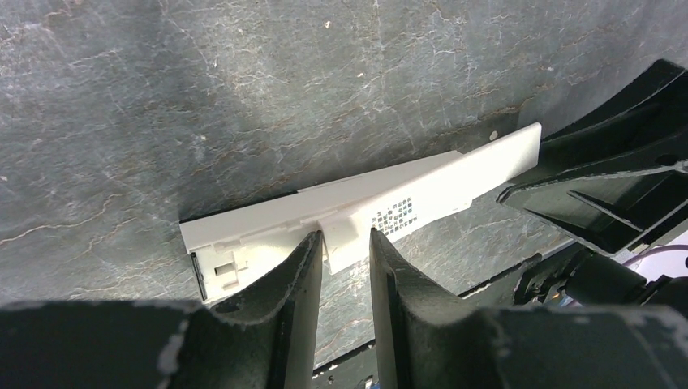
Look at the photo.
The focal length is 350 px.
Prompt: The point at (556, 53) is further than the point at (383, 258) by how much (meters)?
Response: Looks like 0.107 meters.

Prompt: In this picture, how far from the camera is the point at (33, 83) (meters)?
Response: Close to 0.098 meters.

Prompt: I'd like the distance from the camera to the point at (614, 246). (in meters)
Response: Approximately 0.210 meters.

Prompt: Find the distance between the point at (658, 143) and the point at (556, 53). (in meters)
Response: Just about 0.078 meters.

